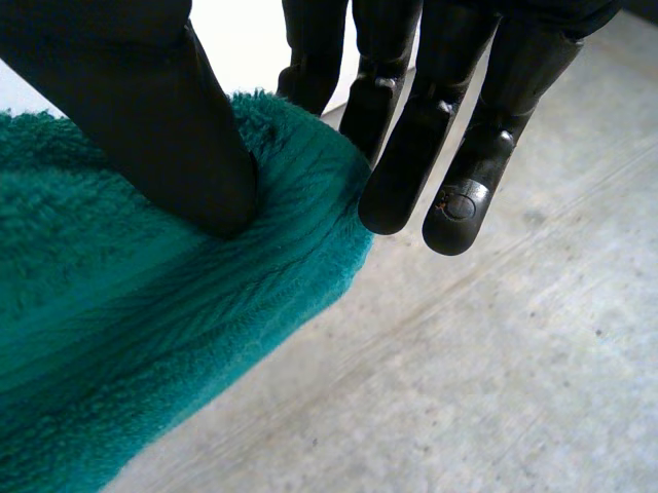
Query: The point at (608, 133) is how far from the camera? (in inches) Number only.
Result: 37.7
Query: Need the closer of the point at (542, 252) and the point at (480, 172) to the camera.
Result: point at (480, 172)
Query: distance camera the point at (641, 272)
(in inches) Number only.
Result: 30.8
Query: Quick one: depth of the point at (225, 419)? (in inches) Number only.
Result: 28.3
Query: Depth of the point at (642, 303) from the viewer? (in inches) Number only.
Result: 29.6
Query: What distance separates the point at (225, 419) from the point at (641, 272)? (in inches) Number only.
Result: 32.9
